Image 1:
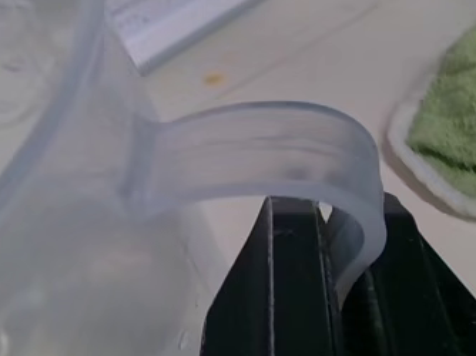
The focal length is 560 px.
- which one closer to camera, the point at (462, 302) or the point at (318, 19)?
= point at (462, 302)
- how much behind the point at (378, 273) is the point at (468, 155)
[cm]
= 16.3
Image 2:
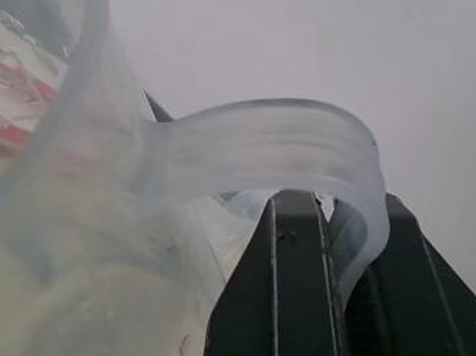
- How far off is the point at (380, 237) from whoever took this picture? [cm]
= 7.4
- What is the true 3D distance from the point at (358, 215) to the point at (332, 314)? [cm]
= 1.6
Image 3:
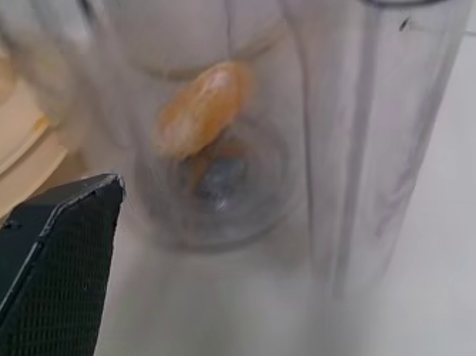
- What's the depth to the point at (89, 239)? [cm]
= 8.5
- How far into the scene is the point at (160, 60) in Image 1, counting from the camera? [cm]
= 38.6
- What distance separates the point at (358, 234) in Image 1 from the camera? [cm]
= 7.1
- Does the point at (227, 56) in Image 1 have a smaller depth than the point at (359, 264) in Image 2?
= No.
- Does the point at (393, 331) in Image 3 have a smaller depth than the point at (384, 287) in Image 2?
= No.
